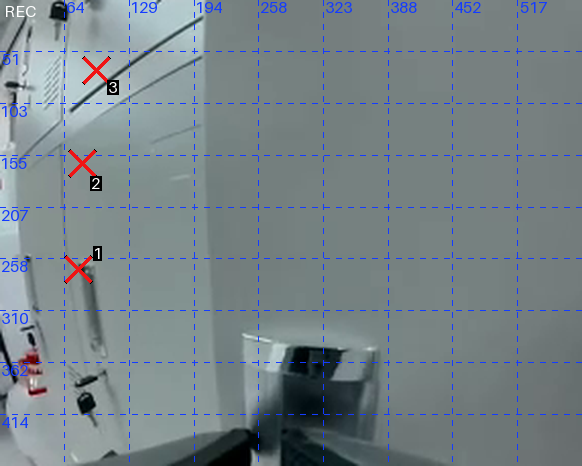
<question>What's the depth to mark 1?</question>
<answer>Roughly 30.3 centimeters.</answer>
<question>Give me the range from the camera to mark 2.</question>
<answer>Roughly 28.0 centimeters.</answer>
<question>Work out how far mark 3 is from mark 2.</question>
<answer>Roughly 9.6 centimeters.</answer>
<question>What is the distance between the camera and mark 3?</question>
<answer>Roughly 25.8 centimeters.</answer>
